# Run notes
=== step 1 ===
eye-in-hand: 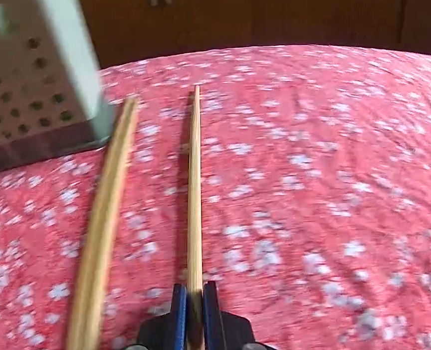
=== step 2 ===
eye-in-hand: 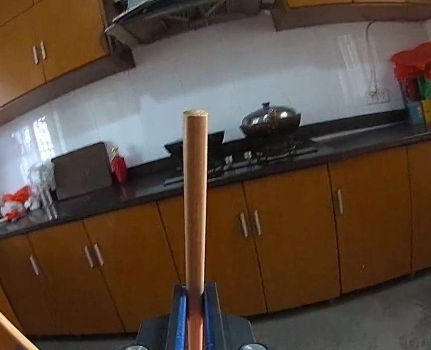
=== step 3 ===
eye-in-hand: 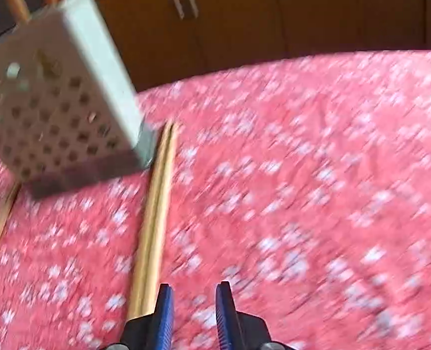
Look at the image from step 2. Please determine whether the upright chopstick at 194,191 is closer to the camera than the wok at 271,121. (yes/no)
Yes
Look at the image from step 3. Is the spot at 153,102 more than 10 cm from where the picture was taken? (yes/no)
Yes
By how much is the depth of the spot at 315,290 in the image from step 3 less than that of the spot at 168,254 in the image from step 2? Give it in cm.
121.5
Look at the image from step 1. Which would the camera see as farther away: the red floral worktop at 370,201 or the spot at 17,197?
spot at 17,197
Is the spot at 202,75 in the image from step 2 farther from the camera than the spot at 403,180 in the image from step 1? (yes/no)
Yes
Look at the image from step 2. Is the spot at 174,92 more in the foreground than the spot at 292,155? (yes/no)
No
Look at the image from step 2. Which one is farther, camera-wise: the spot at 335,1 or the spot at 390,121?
spot at 390,121
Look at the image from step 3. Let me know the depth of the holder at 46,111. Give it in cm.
19.4
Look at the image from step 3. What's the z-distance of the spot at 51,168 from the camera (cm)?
23.3
